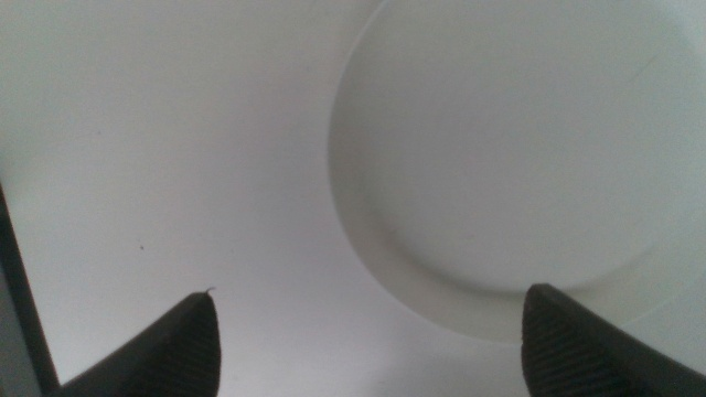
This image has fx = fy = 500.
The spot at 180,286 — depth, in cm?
24.6cm.

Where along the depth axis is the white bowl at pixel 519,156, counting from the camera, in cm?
22.4cm.

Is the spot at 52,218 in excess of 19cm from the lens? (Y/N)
Y.

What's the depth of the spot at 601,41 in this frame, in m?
0.209m.

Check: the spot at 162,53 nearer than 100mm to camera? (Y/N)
N.

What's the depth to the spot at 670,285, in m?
0.235m.

